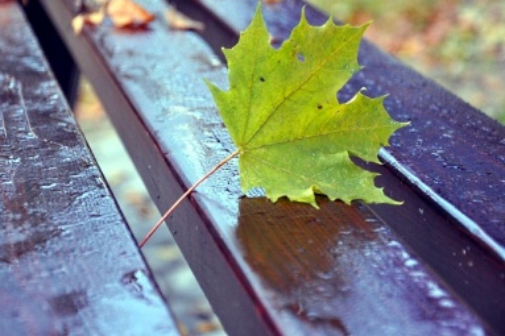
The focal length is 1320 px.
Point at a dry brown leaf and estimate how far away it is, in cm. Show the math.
Position in the image: (127, 12)
Opposite edges: (107, 4), (152, 20)
Apparent span = √((152 − 107)² + (20 − 4)²) = 48 px
Actual span ≈ 3.8 cm
Depth = focal length × actual span ÷ apparent span = 1320 × 3.8 ÷ 48 = 104.5 cm
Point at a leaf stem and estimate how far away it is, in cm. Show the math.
Position in the image: (186, 195)
Opposite edges: (140, 243), (237, 150)
Apparent span = √((237 − 140)² + (243 − 150)²) = 134 px
Actual span ≈ 8.0 cm
Depth = focal length × actual span ÷ apparent span = 1320 × 8.0 ÷ 134 = 78.8 cm
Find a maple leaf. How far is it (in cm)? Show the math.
Position in the image: (298, 117)
Opposite edges: (259, 7), (317, 207)
Apparent span = √((317 − 259)² + (207 − 7)²) = 208 px
Actual span ≈ 12.2 cm
Depth = focal length × actual span ÷ apparent span = 1320 × 12.2 ÷ 208 = 77.4 cm
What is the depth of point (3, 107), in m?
0.891
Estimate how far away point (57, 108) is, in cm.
88.3
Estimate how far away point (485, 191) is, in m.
0.794
